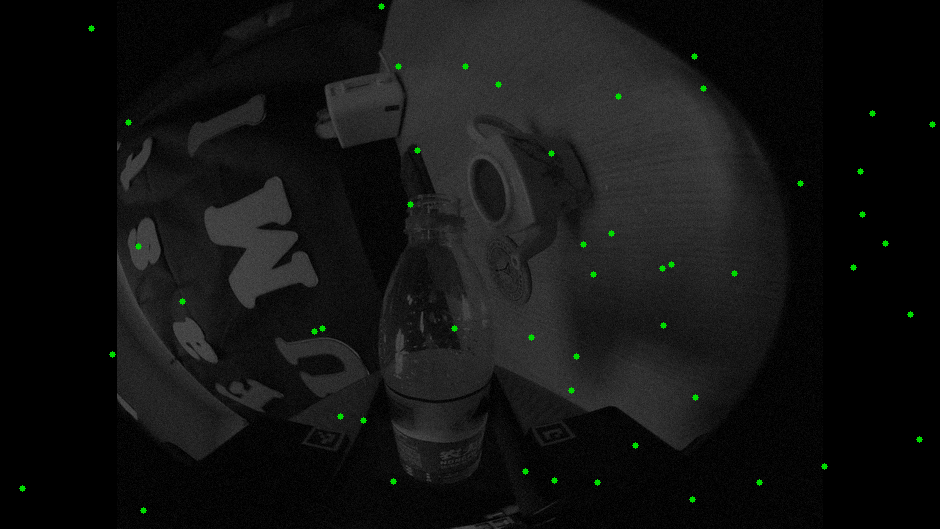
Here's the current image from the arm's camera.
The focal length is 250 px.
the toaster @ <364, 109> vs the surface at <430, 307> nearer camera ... The surface at <430, 307>.
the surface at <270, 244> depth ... 44.1 centimetres.
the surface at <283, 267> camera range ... 46.5 centimetres.
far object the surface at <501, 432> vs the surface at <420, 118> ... The surface at <420, 118>.
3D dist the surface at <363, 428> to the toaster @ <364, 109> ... 47.8 centimetres.
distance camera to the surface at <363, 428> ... 6.8 centimetres.
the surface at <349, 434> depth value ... 6.0 centimetres.
